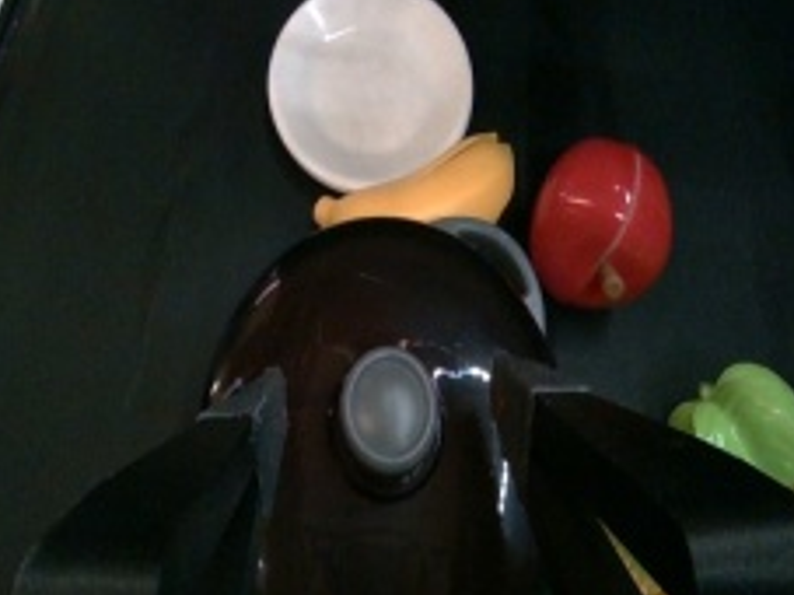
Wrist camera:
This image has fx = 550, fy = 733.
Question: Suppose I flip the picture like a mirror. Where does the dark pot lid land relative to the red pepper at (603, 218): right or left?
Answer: Right

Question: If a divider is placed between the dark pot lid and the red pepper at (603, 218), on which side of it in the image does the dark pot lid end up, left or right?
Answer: Left

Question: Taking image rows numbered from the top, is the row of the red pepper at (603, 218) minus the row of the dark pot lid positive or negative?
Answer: Negative

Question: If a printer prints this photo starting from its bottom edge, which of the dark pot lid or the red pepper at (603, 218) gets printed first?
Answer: The dark pot lid

